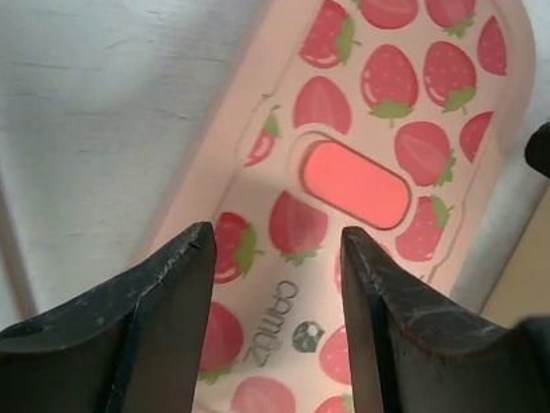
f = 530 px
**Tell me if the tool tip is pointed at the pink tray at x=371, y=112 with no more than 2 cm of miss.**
No

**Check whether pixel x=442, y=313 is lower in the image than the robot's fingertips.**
Yes.

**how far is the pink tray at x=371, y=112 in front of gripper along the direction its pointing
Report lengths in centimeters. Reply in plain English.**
Ignoring sideways offset, the pink tray at x=371, y=112 is ahead of the fingertips along the gripper's axis by 4.3 cm.

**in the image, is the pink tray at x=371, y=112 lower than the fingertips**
No.

